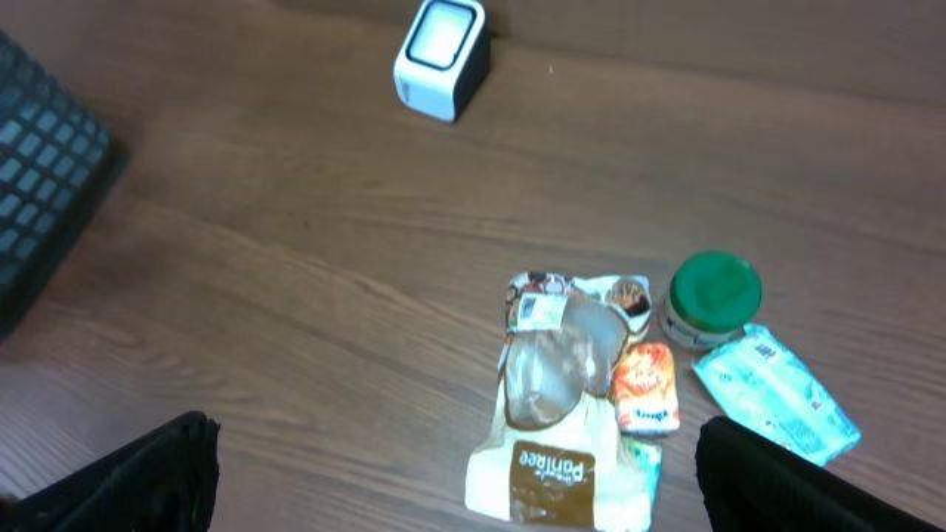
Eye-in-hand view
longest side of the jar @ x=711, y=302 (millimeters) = 91
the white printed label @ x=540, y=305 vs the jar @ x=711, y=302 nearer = jar
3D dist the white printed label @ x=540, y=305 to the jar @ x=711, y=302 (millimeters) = 147
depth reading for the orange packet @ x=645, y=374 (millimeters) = 418
